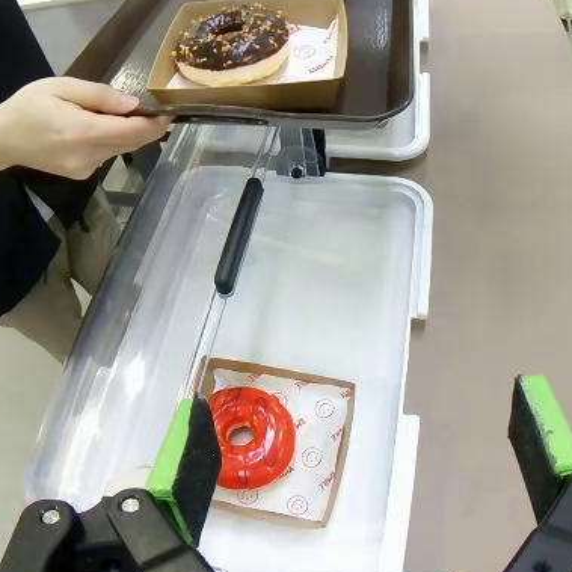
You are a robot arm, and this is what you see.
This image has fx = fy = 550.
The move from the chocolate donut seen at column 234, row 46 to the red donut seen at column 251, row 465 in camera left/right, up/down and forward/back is 1.3cm to the right, 34.1cm down and 0.5cm back.
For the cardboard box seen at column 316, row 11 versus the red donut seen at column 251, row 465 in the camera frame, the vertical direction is up.
